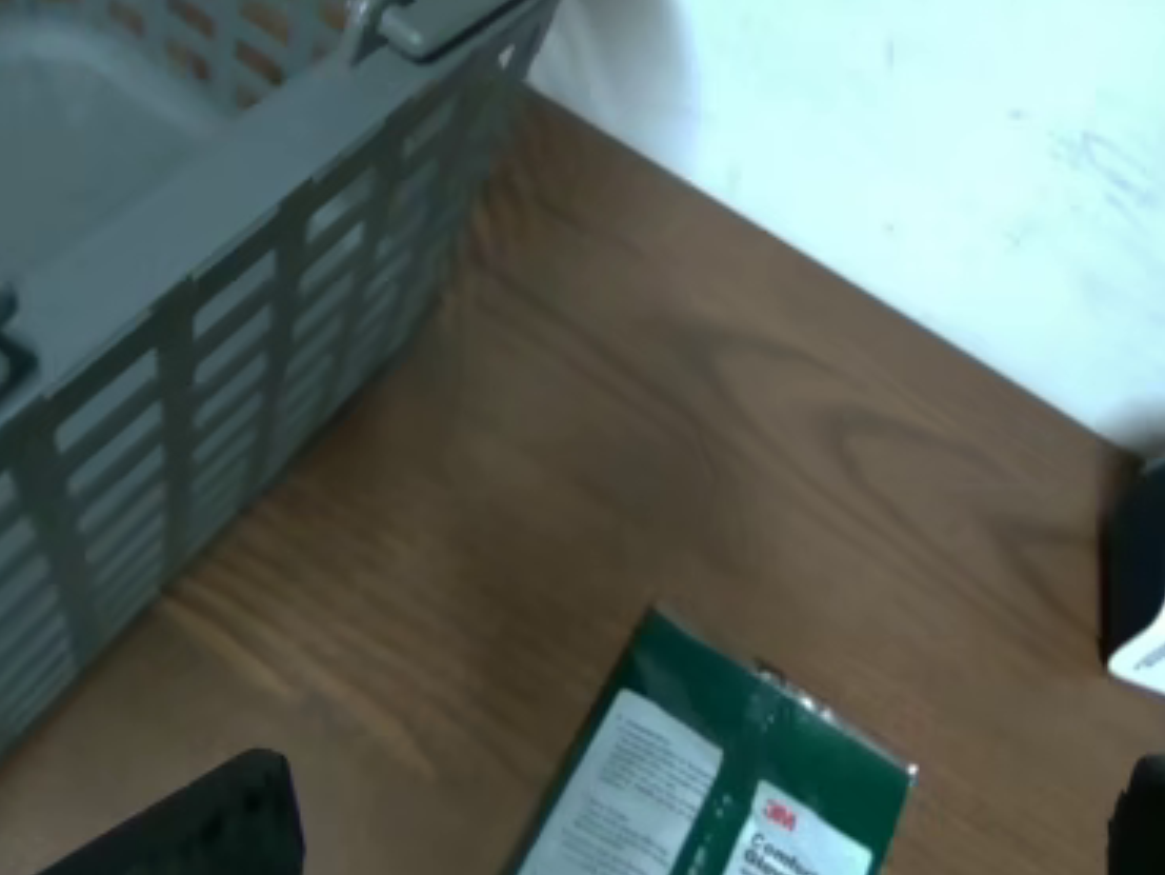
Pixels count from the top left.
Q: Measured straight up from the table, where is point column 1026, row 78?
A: 16.3 centimetres
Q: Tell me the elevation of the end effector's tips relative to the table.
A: 32.5 centimetres
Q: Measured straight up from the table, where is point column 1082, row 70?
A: 18.0 centimetres
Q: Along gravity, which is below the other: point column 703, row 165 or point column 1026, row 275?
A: Point column 703, row 165
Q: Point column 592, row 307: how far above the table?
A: 0.0 centimetres
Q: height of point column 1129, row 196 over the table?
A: 14.0 centimetres
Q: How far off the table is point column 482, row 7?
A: 27.1 centimetres
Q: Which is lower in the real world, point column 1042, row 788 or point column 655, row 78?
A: Point column 1042, row 788
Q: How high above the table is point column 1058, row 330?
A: 4.7 centimetres
